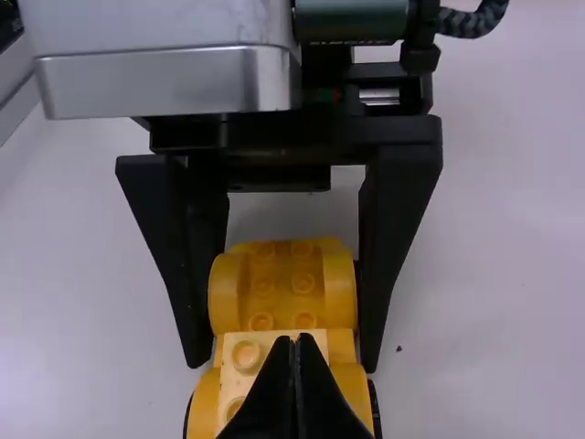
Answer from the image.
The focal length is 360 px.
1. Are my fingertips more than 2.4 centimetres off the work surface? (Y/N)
Y
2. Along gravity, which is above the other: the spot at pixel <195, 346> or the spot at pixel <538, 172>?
The spot at pixel <195, 346>
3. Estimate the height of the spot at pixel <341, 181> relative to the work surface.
0.0 centimetres
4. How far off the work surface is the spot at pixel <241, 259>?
3.3 centimetres
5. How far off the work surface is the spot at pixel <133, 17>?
12.7 centimetres
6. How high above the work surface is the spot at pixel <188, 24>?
12.6 centimetres
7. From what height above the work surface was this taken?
14.8 centimetres
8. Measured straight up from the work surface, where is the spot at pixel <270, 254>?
2.8 centimetres
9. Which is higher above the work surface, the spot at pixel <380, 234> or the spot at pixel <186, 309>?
The spot at pixel <380, 234>
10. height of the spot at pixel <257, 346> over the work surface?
4.2 centimetres
